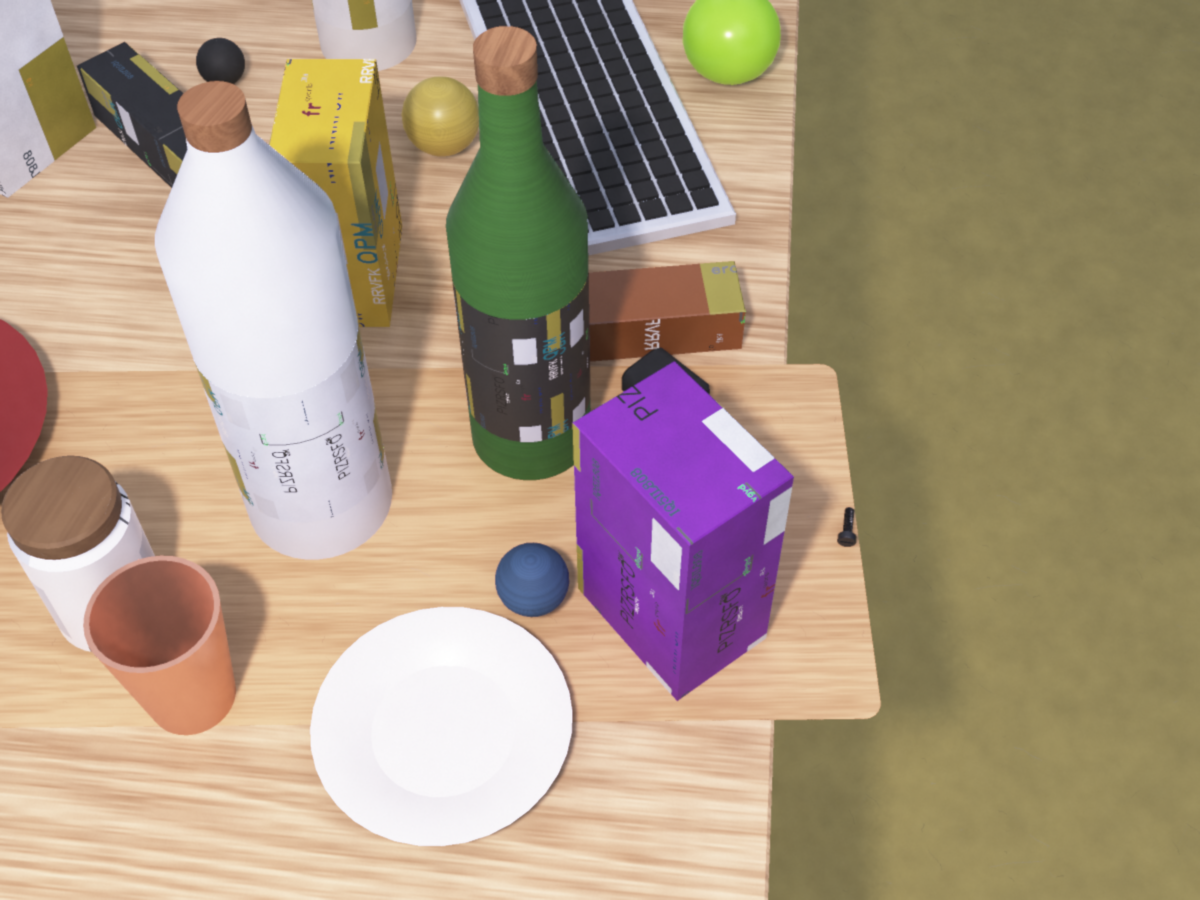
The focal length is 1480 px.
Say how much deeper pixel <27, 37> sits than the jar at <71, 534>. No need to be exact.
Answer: 257 millimeters
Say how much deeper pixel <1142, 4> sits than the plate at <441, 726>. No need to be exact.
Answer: 1673 millimeters
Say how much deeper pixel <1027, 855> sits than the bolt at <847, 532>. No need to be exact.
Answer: 732 millimeters
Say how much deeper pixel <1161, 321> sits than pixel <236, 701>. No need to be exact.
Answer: 1240 millimeters
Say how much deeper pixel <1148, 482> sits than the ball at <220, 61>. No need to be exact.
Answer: 794 millimeters
